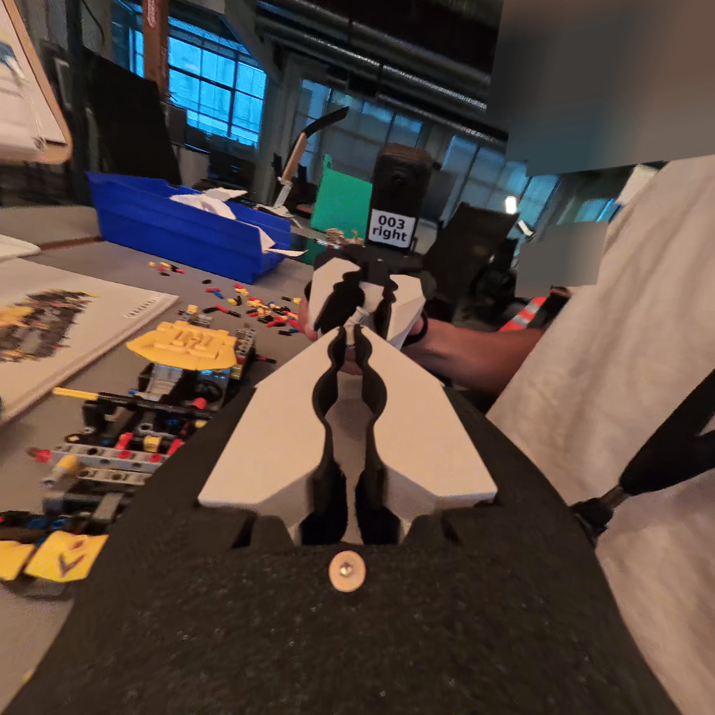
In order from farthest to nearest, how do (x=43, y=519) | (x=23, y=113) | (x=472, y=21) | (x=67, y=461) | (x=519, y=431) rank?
(x=472, y=21) → (x=23, y=113) → (x=519, y=431) → (x=67, y=461) → (x=43, y=519)

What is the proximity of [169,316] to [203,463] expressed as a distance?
371 millimetres

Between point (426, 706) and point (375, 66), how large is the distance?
6.70m

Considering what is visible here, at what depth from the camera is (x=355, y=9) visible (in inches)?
158.24

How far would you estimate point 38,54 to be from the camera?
293.5 centimetres

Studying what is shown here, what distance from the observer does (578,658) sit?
42mm

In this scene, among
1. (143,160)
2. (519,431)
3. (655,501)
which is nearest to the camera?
(655,501)

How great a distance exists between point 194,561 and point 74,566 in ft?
0.41

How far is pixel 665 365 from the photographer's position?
21.3 cm

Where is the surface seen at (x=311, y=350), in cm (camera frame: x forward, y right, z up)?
(11.3, -1.7, 0.3)

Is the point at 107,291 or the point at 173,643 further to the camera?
the point at 107,291

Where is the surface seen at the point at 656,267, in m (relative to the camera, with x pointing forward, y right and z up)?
(0.244, 0.235, 0.071)

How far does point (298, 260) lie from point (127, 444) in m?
0.71

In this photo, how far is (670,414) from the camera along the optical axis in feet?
0.65

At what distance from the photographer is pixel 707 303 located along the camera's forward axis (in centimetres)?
20.2

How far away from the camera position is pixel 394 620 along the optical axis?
0.146 feet

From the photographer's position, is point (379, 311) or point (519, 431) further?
point (519, 431)

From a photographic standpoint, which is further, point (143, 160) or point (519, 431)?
point (143, 160)

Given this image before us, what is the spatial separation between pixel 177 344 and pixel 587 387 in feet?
1.06

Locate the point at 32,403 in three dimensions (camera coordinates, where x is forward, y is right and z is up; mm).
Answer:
(216, -233, -32)

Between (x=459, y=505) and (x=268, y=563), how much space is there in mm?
38

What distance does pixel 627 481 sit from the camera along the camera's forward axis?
195 mm

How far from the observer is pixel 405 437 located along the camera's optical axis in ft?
0.26
